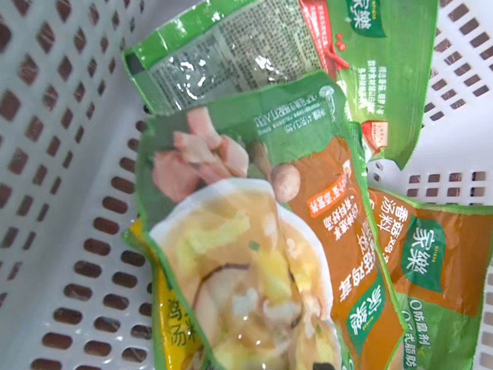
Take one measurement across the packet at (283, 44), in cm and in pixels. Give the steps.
Real span: about 13.3 cm
Edge pixels: (164, 25), (430, 69)
Span in the image = sqrt((430 - 164)^2 + (69 - 25)^2) = 270 px
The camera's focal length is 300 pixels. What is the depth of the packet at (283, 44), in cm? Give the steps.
Distance from the camera = focal length * real span / span in the image = 300 * 13.3 / 270 = 14.8 cm
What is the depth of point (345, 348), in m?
0.141
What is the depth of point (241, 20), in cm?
14.2
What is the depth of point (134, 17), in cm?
13.3
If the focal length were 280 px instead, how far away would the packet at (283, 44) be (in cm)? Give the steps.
Distance from the camera = focal length * real span / span in the image = 280 * 13.3 / 270 = 13.8 cm
